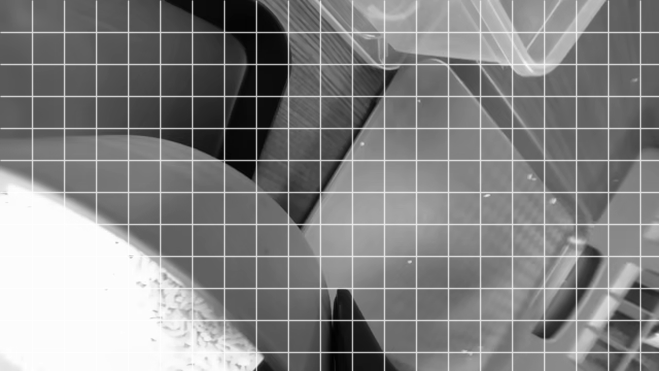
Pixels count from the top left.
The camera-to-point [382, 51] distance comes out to 21.7 cm.
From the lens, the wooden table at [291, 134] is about 21.3 cm away.
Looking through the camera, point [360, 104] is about 23.0 cm away.
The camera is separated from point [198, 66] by 17.3 cm.
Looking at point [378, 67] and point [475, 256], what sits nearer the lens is point [378, 67].
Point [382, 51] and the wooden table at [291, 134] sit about 8.0 cm from each other.
